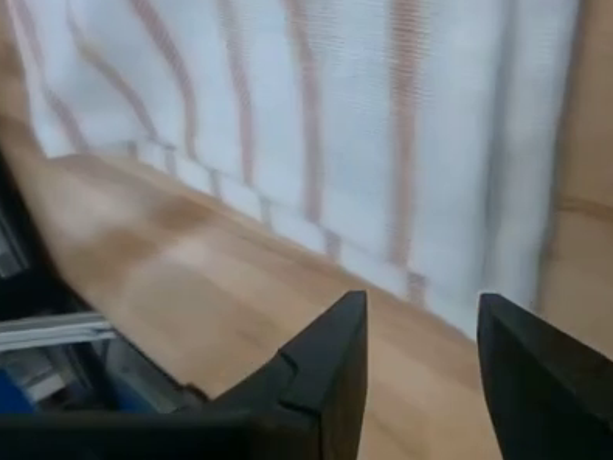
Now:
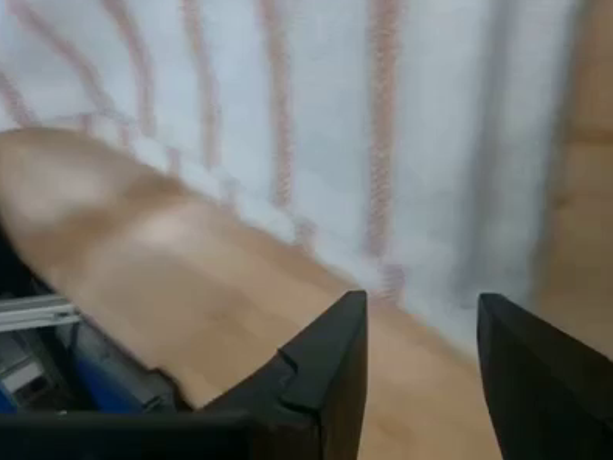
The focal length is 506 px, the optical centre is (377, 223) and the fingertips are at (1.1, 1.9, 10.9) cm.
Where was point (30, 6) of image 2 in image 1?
[92, 48]
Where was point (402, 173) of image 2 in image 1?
[421, 190]
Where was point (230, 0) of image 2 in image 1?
[268, 41]
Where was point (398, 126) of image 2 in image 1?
[417, 151]
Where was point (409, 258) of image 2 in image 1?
[425, 266]
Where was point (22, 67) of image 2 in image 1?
[81, 99]
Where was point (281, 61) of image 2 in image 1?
[313, 93]
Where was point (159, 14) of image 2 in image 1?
[204, 54]
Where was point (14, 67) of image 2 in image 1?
[74, 99]
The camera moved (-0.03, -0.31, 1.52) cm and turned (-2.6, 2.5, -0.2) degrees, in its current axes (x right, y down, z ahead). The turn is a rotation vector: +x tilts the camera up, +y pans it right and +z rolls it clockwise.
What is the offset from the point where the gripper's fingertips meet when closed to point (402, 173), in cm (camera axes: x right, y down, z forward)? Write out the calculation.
Same point in image 1: (421, 190)
Lens distortion: small
With the camera's turn undone = (421, 190) rotated by (2.6, -2.5, 0.2) degrees = (399, 167)
Shift in y = 167 - 173 = -6 px, too small to triangulate
Depth by eye ≈ 11.4 cm
Right of the camera = (x - centre x) × depth / focal length = (402 - 377) × 11.4 / 506 = 0.6 cm
Down from the camera = (y - centre y) × depth / focal length = (173 - 223) × 11.4 / 506 = -1.1 cm
Offset = (right, down, depth) - fingertips = (0.6, -1.1, 11.4) - (1.1, 1.9, 10.9) = (-0.5, -3.0, 0.5) cm
Between the fingers? no
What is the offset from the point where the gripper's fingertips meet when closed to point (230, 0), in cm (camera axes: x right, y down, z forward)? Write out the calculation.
Same point in image 1: (268, 41)
Lens distortion: small, but the parallax is too slight for a reliable depth
Depth by eye ≈ 12.4 cm
Right of the camera = (x - centre x) × depth / focal length = (230 - 377) × 12.4 / 506 = -3.6 cm
Down from the camera = (y - centre y) × depth / focal length = (0 - 223) × 12.4 / 506 = -5.5 cm
Offset = (right, down, depth) - fingertips = (-3.6, -5.5, 12.4) - (1.1, 1.9, 10.9) = (-4.7, -7.4, 1.5) cm
Between the fingers? no
